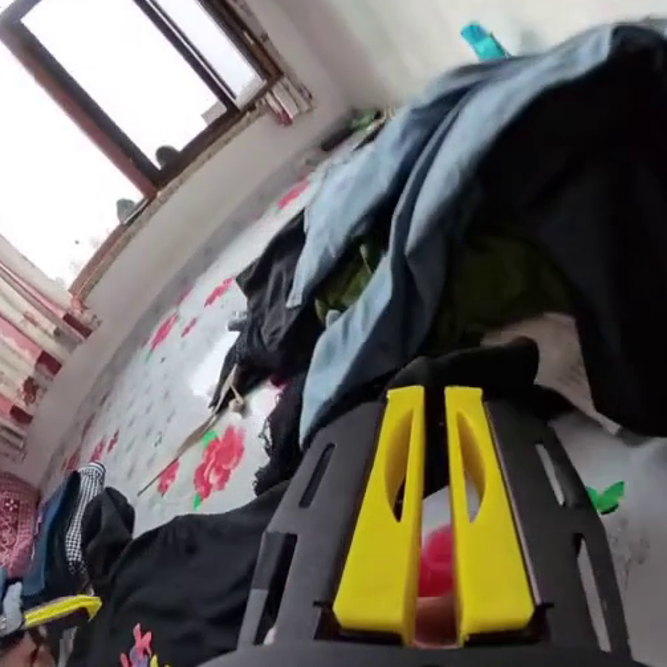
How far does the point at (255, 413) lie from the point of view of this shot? 76.6 cm
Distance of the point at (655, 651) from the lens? 14.8 cm
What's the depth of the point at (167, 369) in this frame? 138.6 cm
